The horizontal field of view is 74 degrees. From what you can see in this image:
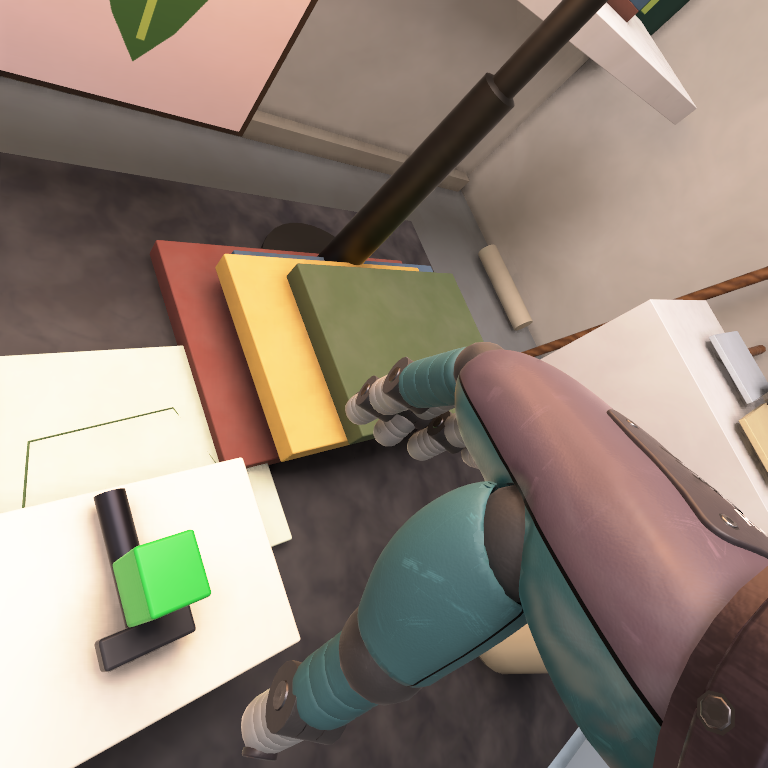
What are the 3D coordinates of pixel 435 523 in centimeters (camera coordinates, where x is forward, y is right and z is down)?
(10.0, 1.0, 2.8)

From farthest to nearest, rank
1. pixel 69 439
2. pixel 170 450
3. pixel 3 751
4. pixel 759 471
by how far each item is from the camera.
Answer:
pixel 759 471 > pixel 170 450 > pixel 69 439 > pixel 3 751

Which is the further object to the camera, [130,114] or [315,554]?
[130,114]

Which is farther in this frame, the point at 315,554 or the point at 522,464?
the point at 315,554

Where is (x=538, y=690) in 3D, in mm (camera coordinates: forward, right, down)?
(638, 193, 384)

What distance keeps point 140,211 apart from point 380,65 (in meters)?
1.722

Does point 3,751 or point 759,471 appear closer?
point 3,751

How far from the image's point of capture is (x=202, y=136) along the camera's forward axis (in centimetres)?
180.6

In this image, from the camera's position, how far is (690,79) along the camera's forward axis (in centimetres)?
206.9

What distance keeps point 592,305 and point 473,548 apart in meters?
2.588

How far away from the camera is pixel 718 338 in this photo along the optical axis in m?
1.384

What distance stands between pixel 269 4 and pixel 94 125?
1.429 meters

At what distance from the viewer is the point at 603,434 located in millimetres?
98

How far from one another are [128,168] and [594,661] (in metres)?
1.824

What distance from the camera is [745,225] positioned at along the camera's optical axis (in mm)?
1994

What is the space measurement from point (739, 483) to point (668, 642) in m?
1.379

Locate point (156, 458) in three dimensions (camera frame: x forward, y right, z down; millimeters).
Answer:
(456, -204, 67)

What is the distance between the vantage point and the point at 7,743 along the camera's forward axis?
9.91 inches

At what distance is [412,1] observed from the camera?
5.703 ft

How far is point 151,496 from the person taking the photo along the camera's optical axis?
341mm

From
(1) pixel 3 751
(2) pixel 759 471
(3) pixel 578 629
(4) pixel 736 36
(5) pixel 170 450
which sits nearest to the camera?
(3) pixel 578 629

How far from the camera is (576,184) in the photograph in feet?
8.011

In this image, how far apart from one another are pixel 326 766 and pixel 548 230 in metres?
2.548
